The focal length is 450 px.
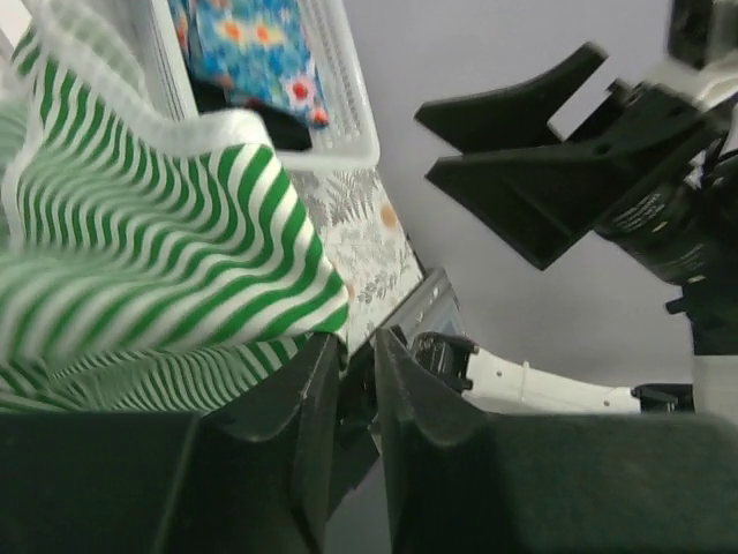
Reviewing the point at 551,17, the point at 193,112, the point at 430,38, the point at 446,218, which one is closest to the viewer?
the point at 193,112

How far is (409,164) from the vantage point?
761mm

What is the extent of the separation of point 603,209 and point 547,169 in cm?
3.5

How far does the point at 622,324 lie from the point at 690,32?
0.571m

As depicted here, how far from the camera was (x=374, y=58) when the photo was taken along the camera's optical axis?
711 millimetres

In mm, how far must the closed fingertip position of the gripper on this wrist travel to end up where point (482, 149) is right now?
217

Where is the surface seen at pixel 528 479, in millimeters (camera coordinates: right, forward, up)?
(12, 31, -14)

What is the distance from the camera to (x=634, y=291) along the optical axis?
2.242ft

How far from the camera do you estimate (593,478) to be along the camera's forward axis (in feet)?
0.102

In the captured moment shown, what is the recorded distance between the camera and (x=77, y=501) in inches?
1.19

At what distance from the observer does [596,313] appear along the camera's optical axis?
2.380ft

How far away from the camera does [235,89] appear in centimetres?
47.2

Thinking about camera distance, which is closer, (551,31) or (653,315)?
(551,31)

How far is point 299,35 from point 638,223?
17.88 inches

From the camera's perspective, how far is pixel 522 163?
0.221m

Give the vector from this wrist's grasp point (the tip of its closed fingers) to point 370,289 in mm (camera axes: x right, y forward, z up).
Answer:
(17, 517, 6)

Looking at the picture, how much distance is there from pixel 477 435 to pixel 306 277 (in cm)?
12.4

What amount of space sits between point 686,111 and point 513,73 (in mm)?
482

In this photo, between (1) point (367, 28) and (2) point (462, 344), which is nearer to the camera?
(2) point (462, 344)

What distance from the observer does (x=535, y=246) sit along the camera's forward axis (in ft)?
0.796

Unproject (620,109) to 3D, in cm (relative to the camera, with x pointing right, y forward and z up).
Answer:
(15.1, 25.9, 10.0)

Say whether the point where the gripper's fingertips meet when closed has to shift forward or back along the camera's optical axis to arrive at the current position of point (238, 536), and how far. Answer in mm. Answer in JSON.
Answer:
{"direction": "back", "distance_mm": 105}

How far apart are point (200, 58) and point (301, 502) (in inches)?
18.96

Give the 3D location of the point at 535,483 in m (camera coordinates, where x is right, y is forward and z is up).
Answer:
(0.012, 0.031, -0.014)

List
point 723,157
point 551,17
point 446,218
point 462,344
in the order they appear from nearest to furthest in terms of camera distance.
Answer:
point 723,157 → point 462,344 → point 551,17 → point 446,218

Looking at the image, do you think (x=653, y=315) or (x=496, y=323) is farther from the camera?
(x=496, y=323)

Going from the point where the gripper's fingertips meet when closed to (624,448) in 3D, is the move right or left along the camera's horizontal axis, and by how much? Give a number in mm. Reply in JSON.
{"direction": "right", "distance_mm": 20}
